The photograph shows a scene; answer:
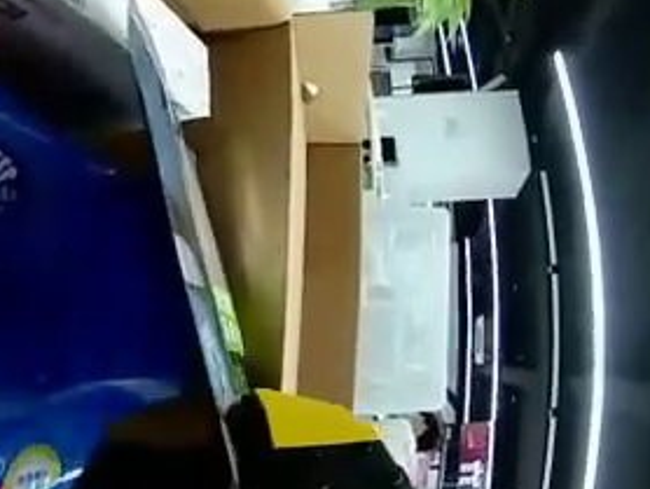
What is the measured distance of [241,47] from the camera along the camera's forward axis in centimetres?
20.2

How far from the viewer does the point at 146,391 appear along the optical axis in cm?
14.3

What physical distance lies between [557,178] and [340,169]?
4.591 metres

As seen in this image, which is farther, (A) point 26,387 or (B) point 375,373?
(B) point 375,373

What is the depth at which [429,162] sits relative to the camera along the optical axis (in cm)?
537.5

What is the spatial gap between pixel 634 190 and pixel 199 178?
146.14 inches

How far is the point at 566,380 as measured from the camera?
406.4cm

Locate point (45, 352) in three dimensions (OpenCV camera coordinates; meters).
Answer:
(-0.062, 0.027, 0.097)

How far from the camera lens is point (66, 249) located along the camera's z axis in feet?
0.345

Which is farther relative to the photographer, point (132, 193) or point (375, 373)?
point (375, 373)

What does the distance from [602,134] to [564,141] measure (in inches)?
27.19

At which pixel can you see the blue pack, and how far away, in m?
[22,302], 0.090 m

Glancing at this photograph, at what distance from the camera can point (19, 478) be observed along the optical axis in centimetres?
8.6

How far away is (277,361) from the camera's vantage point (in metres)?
0.175

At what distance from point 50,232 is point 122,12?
62 millimetres

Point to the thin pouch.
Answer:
[171,186]

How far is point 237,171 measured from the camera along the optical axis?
192mm

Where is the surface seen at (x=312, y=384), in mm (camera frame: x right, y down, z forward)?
(-6, 94, 323)
